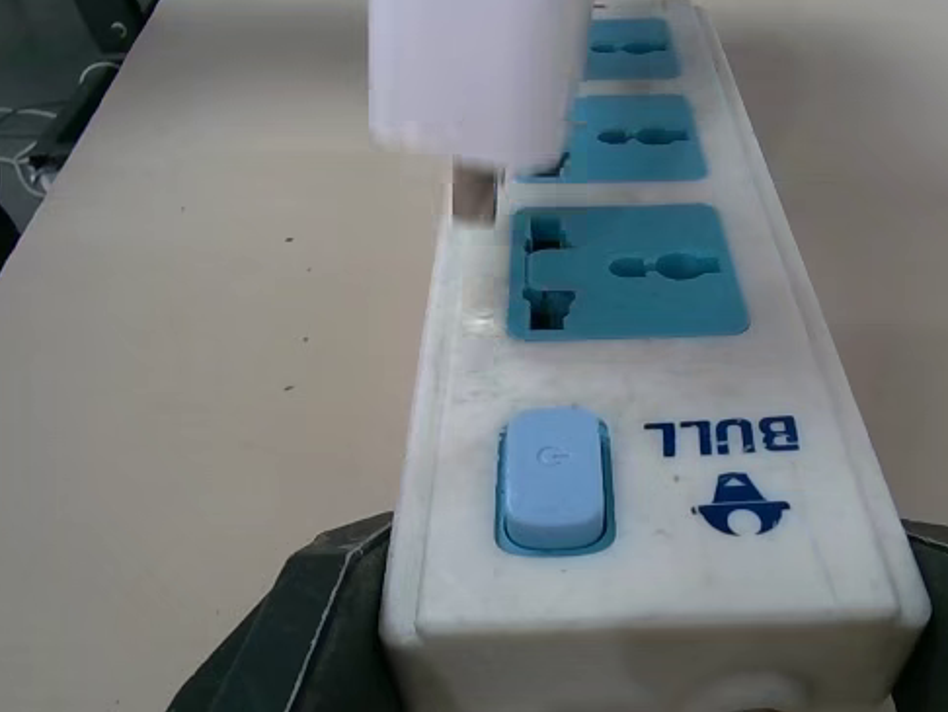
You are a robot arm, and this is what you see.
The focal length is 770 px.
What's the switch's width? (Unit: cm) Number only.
1.2

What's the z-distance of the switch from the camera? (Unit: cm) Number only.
7.9

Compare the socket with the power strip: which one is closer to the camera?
power strip

